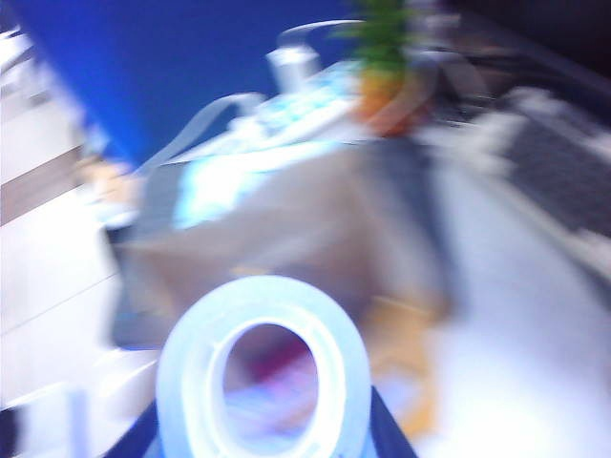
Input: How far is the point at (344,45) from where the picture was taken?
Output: It's 70 centimeters away.
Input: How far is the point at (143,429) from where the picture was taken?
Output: It's 8 centimeters away.
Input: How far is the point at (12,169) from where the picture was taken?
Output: It's 212 centimeters away.
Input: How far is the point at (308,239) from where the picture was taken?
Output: It's 28 centimeters away.
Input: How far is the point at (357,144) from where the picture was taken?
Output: It's 63 centimeters away.
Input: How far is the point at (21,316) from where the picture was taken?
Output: It's 157 centimeters away.
